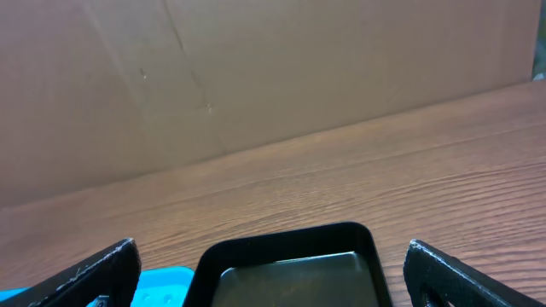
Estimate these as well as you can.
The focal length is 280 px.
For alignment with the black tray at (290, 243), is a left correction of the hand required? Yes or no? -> No
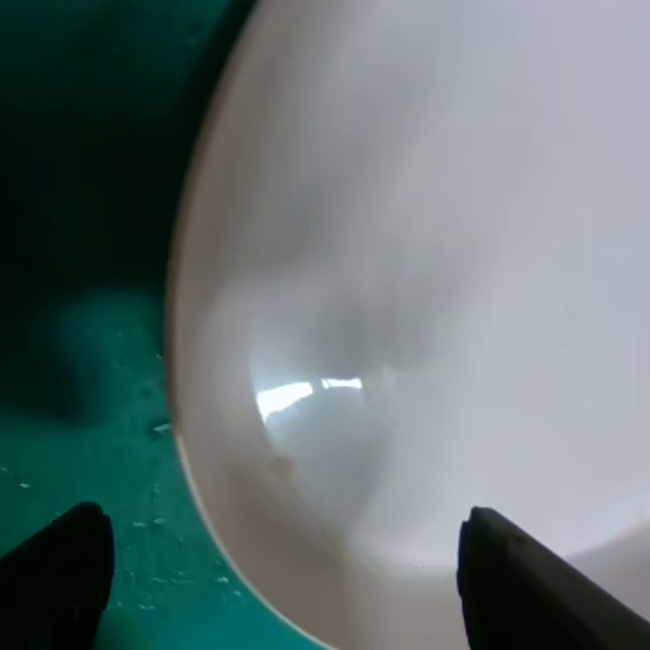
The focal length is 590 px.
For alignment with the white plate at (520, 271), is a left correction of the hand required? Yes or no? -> No
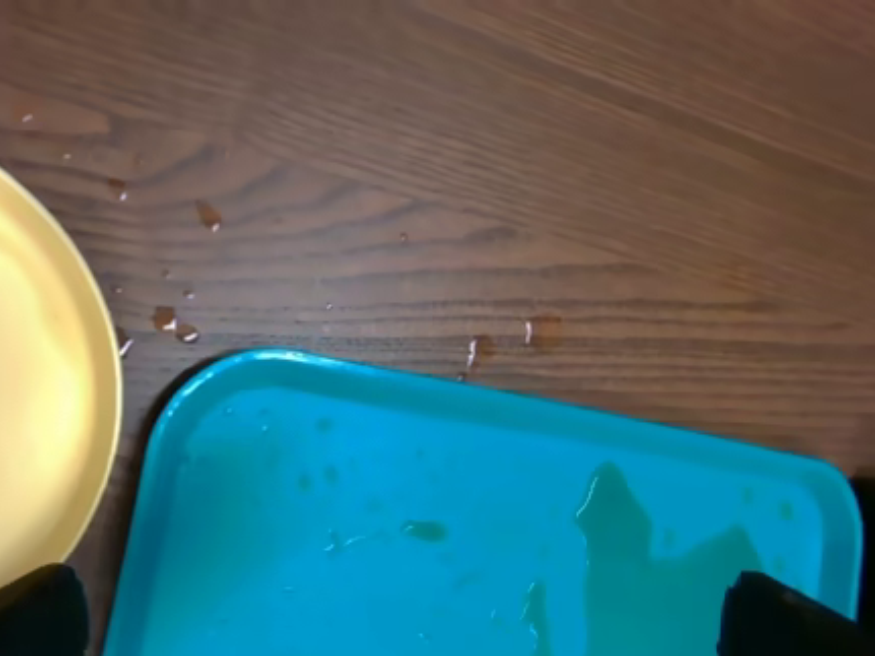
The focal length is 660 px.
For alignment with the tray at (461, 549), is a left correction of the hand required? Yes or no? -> No
